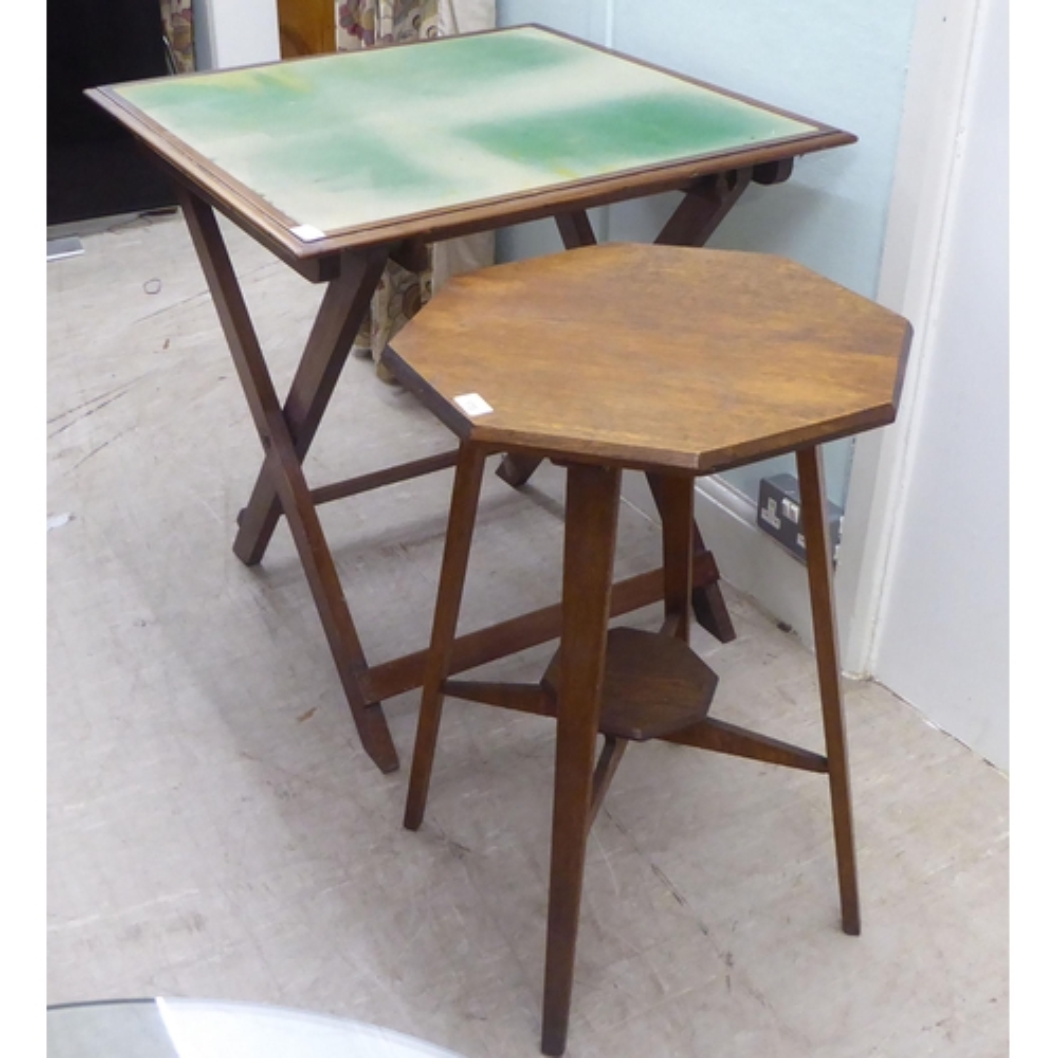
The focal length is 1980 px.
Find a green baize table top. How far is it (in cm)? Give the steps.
Position in the image: (443, 128)
Edges: (125, 108), (817, 128)
Apparent size = sqrt((817 - 125)^2 + (128 - 108)^2) = 692 px
Real size ≈ 80.0 cm
Depth = focal length * real size / apparent size = 1980 * 80.0 / 692 = 228.9 cm
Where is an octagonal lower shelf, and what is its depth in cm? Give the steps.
Position in the image: (648, 684)
Edges: (544, 673), (714, 692)
Apparent size = sqrt((714 - 544)^2 + (692 - 673)^2) = 171 px
Real size ≈ 18.3 cm
Depth = focal length * real size / apparent size = 1980 * 18.3 / 171 = 211.9 cm
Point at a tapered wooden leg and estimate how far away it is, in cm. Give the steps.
Position in the image: (286, 479)
Edges: (185, 191), (388, 771)
Apparent size = sqrt((388 - 185)^2 + (771 - 191)^2) = 614 px
Real size ≈ 74.6 cm
Depth = focal length * real size / apparent size = 1980 * 74.6 / 614 = 240.6 cm
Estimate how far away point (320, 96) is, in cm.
236.7
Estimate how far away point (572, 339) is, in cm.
189.9
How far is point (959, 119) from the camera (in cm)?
213.2
